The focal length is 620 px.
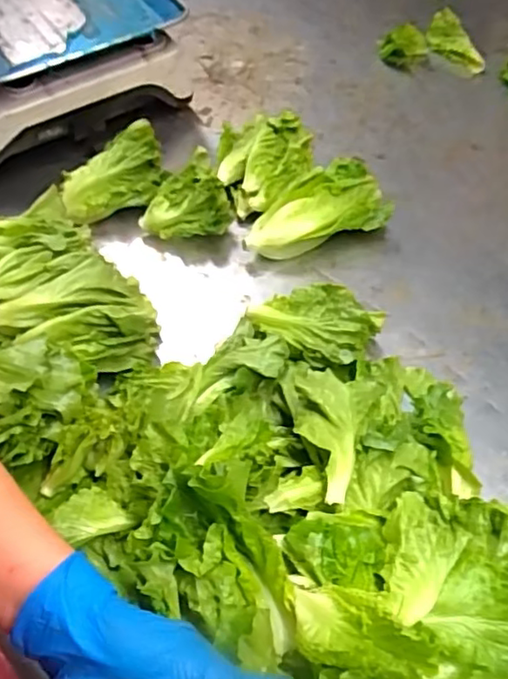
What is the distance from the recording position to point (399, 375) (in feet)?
1.862

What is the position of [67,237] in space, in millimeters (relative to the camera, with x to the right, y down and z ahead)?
(-172, -91, 573)

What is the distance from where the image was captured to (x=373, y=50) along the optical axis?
2.961 feet

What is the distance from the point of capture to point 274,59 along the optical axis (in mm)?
890

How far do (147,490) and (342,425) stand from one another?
152 mm

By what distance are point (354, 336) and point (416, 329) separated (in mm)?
93

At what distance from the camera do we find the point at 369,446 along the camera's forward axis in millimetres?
428

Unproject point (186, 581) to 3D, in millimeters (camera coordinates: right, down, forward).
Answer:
(-45, 159, 386)

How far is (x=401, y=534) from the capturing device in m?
0.395

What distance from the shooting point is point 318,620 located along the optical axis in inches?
13.77

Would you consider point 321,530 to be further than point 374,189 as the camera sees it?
No

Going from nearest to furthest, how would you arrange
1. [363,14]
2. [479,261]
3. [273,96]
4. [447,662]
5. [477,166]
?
[447,662]
[479,261]
[477,166]
[273,96]
[363,14]

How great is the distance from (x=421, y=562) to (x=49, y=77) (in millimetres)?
624

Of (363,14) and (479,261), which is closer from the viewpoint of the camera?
(479,261)

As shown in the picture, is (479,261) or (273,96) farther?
(273,96)

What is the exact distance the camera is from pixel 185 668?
27.7cm

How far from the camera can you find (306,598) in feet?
1.254

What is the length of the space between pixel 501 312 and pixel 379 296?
118 millimetres

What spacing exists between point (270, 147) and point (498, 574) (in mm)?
499

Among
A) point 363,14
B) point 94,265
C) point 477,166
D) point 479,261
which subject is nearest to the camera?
point 94,265

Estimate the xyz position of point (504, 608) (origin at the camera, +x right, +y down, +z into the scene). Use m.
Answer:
(0.156, 0.168, 0.375)

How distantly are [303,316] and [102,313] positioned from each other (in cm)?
18.3

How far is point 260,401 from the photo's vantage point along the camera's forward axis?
51.5cm
